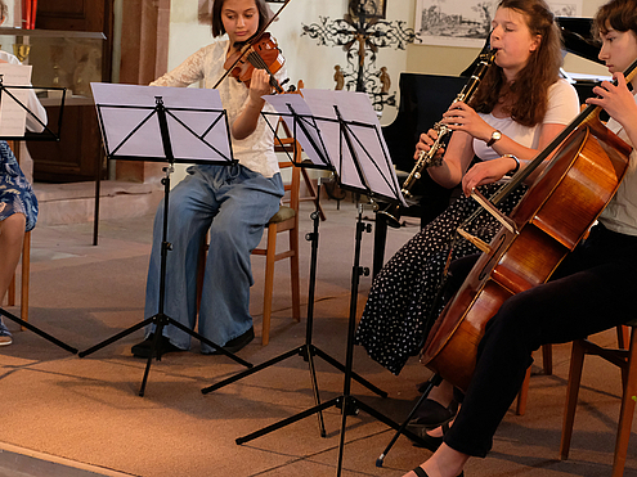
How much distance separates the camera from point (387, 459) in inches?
96.3

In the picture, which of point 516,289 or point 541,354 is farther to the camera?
point 541,354

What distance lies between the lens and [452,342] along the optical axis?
2.25 metres

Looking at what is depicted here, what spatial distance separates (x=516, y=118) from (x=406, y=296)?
623 mm

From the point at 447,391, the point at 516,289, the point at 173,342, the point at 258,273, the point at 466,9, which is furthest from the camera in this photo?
the point at 466,9

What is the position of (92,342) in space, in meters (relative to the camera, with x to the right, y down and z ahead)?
(-0.79, 0.36, 3.30)

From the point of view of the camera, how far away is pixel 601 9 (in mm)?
2396

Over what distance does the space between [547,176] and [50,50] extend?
3.58m

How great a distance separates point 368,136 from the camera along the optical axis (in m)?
2.19

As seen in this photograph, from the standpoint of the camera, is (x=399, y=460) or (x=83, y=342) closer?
(x=399, y=460)

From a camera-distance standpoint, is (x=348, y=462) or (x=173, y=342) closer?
(x=348, y=462)

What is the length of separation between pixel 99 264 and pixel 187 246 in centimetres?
140

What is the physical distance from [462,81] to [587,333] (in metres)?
1.94

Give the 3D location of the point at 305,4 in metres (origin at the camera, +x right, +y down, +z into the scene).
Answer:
(-0.10, -1.79, 7.22)

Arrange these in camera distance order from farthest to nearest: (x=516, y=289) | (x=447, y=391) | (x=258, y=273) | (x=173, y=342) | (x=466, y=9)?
(x=466, y=9) > (x=258, y=273) > (x=173, y=342) > (x=447, y=391) > (x=516, y=289)

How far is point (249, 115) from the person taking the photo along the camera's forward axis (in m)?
3.19

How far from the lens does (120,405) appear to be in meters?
2.71

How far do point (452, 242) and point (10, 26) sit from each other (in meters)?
3.22

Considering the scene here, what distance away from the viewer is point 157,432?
2.52 metres

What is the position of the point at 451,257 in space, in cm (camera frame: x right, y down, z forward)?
(38, 5, 270)

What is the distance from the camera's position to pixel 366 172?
2.31 m

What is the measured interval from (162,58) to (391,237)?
73.3 inches

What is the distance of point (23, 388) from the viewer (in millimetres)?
2808
